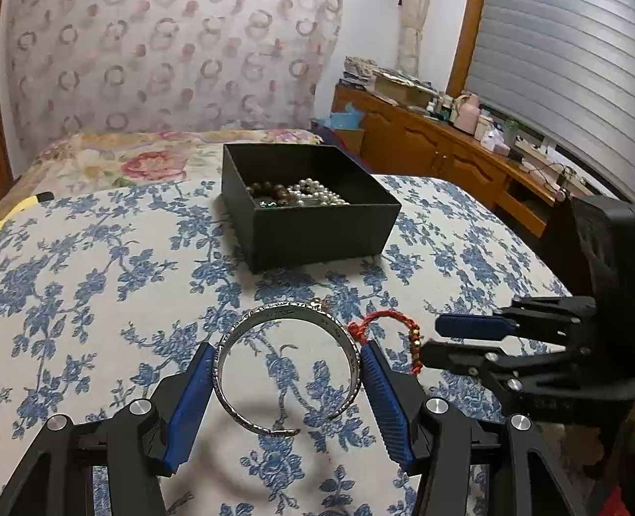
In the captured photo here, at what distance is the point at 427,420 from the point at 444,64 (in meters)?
2.29

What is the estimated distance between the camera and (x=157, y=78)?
4.897 feet

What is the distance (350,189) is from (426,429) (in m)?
0.27

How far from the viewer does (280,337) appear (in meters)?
0.19

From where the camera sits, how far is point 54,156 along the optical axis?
2.638 ft

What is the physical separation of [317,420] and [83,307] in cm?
17.5

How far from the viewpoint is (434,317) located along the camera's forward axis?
237 mm

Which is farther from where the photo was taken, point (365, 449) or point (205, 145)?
point (205, 145)

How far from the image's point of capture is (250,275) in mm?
227

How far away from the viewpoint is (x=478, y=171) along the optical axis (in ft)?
4.22

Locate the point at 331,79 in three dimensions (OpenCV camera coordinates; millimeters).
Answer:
(135, -1395, 2070)

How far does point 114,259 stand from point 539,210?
1.54 metres

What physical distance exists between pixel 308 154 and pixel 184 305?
21.1cm

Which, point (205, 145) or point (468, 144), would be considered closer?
point (205, 145)

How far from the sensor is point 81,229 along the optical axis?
22.1 cm

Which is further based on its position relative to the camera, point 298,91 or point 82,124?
point 298,91

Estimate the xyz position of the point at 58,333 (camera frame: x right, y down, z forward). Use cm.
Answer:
(-17.2, 4.9, 14.2)

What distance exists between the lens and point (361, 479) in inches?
5.07

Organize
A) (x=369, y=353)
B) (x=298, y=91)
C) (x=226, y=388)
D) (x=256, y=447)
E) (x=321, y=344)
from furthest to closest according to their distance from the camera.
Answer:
(x=298, y=91)
(x=321, y=344)
(x=226, y=388)
(x=256, y=447)
(x=369, y=353)

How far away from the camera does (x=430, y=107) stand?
1.67 meters

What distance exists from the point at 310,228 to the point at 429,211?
23.3 centimetres

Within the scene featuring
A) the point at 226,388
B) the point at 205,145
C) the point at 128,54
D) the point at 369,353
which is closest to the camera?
the point at 369,353

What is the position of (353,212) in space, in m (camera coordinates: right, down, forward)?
(0.028, -0.035, 0.230)
